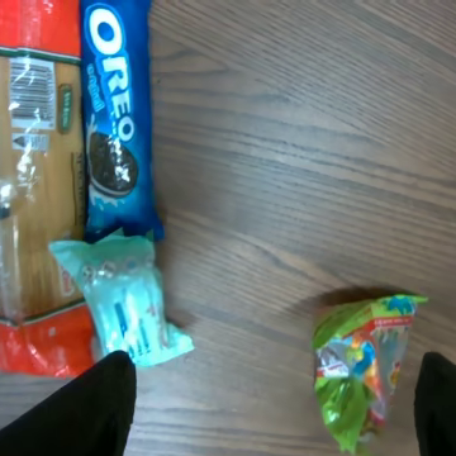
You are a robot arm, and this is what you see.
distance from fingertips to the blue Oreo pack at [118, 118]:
24.6 cm
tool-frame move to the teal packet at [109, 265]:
left: 11.6 cm, down: 8.3 cm and forward: 18.5 cm
